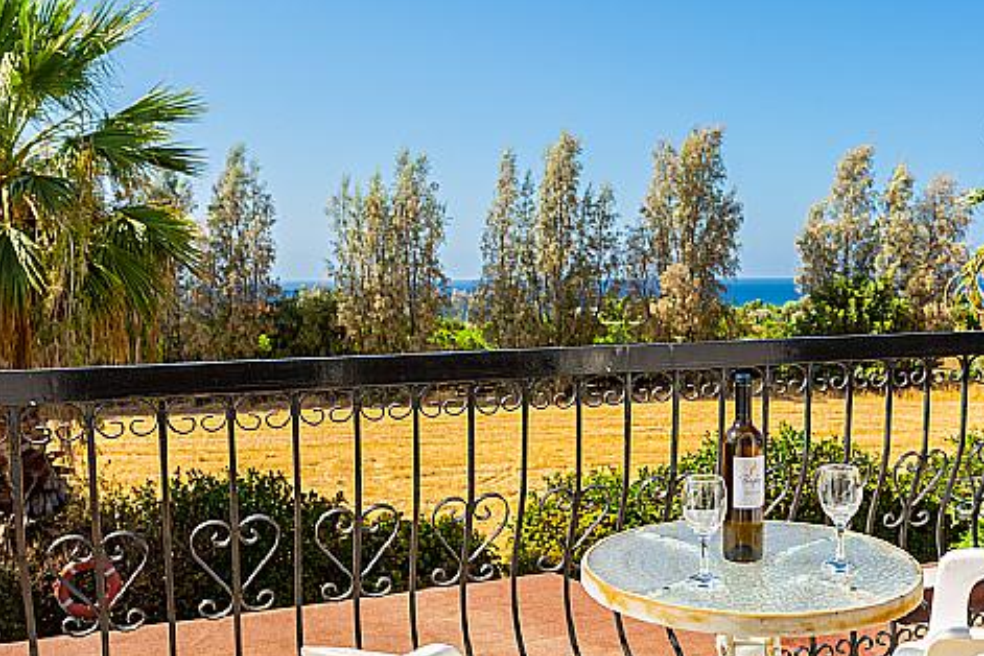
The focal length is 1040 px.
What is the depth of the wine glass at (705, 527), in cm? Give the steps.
Edges: (703, 473), (703, 588)
Actual size ≈ 21.3 cm
Size in the image = 588 − 473 = 115 px
Depth = focal length × actual size / size in the image = 1040 × 21.3 / 115 = 192.6 cm
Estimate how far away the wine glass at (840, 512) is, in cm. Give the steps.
Edges: (839, 462), (839, 575)
Actual size ≈ 21.5 cm
Size in the image = 575 − 462 = 113 px
Depth = focal length × actual size / size in the image = 1040 × 21.5 / 113 = 197.9 cm
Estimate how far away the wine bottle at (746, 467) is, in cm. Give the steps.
Edges: (742, 370), (744, 563)
Actual size ≈ 35.7 cm
Size in the image = √((744 − 742)² + (563 − 370)²) = 193 px
Depth = focal length × actual size / size in the image = 1040 × 35.7 / 193 = 192.4 cm
